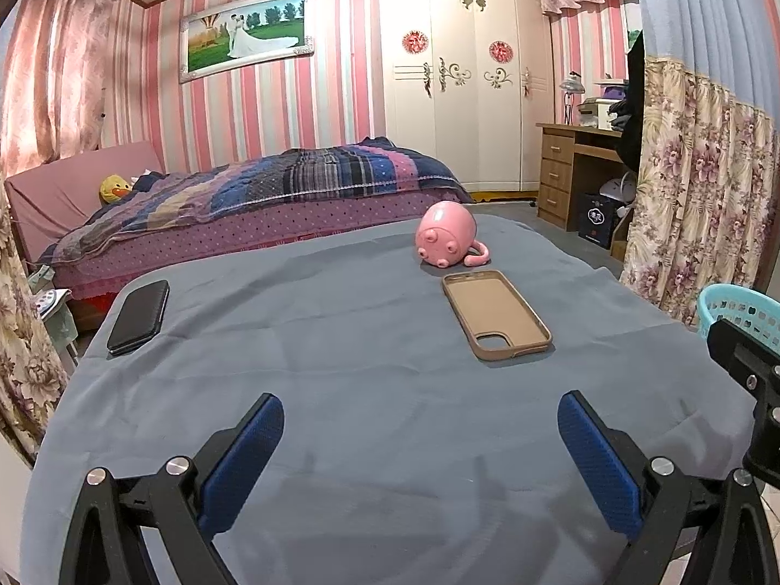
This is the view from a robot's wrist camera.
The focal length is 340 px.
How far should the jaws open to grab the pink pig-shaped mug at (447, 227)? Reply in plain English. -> The pink pig-shaped mug at (447, 227) measures 0.088 metres across.
